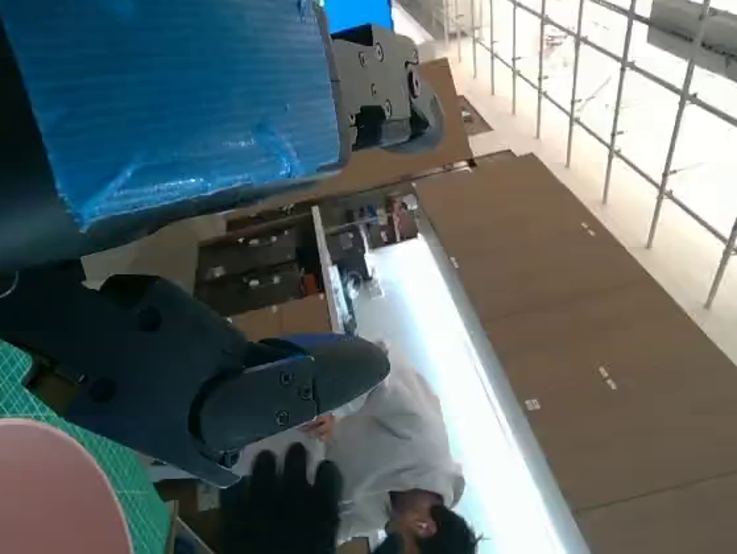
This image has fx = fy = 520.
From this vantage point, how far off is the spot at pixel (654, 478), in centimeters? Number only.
179.2
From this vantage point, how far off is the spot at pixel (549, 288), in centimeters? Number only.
261.2
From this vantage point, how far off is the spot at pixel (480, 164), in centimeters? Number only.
374.1
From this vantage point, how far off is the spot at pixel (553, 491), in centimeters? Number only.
187.5
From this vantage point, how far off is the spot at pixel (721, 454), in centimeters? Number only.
180.9
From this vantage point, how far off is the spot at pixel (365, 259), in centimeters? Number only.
355.5
